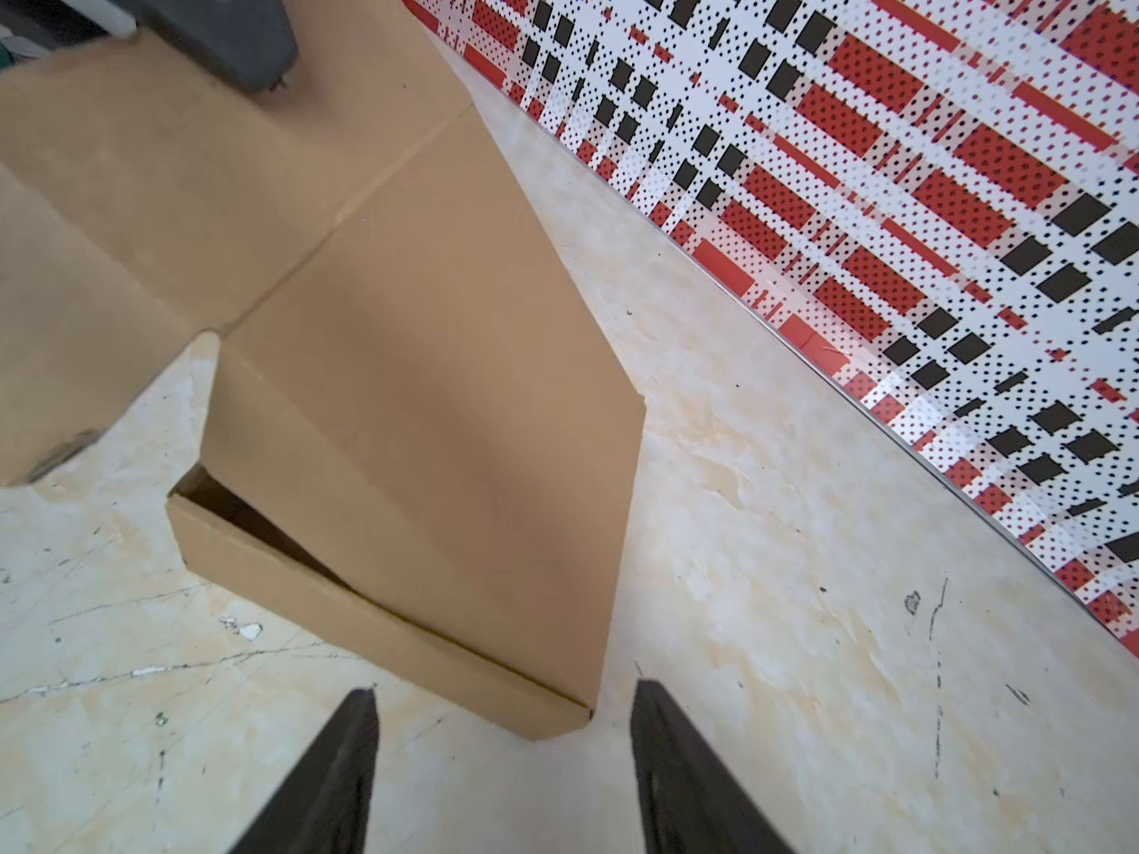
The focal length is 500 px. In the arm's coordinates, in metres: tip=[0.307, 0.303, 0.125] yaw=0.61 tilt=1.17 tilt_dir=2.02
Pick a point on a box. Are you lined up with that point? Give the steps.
Box: pixel (101, 208)
Going straight down, the gripper lands at: (386, 787)
Error right in the image ≈ -0.085 m
Error up in the image ≈ 0.064 m
Image right, in the arm's axes = (cos(yaw), sin(yaw)) = (cos(0.61), sin(0.61)) = (0.820, 0.573)
Image up, in the arm's axes = (-sin(yaw), cos(yaw)) = (-0.573, 0.820)
Move = error right × image right + error up × image up = -0.085 × (0.820, 0.573) + 0.064 × (-0.573, 0.820) = (-0.106, 0.004) m
Target = tip + move = (0.307, 0.303) + (-0.106, 0.004) = (0.201, 0.307) m
Distance to move = √((-0.106)² + 0.004²) = 0.106 m
Lined up (within 0.02 m)? 0.106 ≥ 0.02, so no
